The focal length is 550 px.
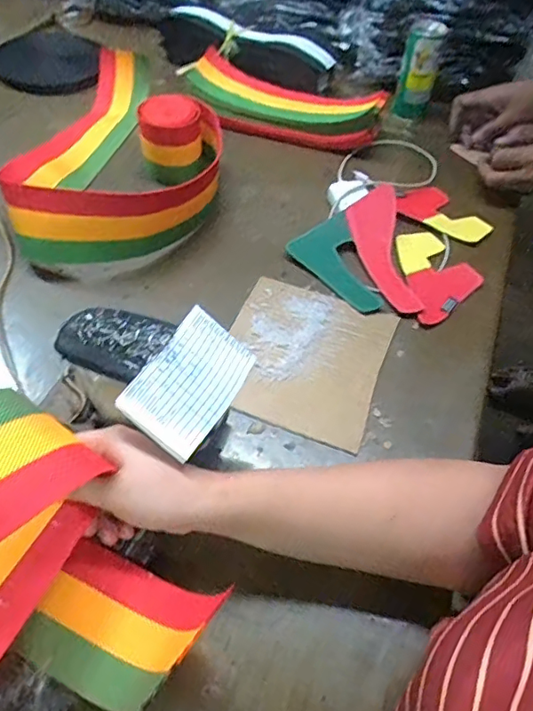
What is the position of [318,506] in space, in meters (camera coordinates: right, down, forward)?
(0.035, 0.102, 0.369)

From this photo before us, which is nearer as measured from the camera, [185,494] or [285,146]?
[185,494]

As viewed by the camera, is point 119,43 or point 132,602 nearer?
point 132,602

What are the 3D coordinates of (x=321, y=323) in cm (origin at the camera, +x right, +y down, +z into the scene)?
(5.7, -3.3, 57.0)

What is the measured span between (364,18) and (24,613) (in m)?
0.893

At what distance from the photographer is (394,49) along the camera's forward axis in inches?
32.47

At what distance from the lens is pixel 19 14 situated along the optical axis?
3.464ft

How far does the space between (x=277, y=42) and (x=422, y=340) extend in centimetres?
54.2

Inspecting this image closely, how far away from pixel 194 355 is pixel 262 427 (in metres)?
0.137

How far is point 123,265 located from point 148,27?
644mm

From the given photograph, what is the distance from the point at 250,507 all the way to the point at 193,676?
0.396 ft

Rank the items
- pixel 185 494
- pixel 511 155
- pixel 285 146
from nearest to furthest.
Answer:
pixel 185 494 → pixel 511 155 → pixel 285 146

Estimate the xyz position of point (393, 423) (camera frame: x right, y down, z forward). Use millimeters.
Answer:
(116, 62, 498)

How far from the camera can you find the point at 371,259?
632 mm

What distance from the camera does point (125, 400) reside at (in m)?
0.366

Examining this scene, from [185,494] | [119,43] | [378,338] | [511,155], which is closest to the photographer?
[185,494]

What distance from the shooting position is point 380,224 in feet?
2.146

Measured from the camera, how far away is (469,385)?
53.5cm

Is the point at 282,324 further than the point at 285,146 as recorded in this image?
No

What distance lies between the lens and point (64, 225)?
577 millimetres

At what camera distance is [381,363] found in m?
0.540

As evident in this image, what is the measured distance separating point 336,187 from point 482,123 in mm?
275

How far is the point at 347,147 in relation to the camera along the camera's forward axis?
73.8 cm
